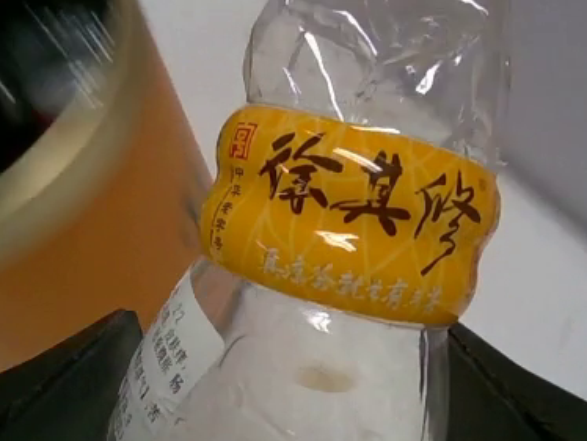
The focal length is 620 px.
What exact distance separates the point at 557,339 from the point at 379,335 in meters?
0.39

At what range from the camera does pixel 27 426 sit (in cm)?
8.9

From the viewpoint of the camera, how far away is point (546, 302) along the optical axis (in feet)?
1.51

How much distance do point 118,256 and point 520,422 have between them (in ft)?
0.84

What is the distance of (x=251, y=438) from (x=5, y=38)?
0.34 meters

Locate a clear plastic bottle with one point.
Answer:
(347, 231)

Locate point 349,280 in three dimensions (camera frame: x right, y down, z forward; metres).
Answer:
(0.009, 0.010, 0.103)

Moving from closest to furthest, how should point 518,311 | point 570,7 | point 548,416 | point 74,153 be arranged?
1. point 548,416
2. point 74,153
3. point 570,7
4. point 518,311

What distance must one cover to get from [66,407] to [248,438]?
0.105 feet

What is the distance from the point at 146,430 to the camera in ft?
0.38

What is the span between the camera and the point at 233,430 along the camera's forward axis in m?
0.11

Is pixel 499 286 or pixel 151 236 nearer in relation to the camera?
pixel 151 236

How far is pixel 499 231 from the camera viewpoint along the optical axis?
1.613ft

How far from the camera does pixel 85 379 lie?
0.11m

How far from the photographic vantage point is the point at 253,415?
0.360 ft

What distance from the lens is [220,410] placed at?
111mm

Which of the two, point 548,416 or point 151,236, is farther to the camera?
point 151,236

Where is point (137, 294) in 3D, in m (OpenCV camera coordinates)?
(-0.089, 0.042, 0.350)
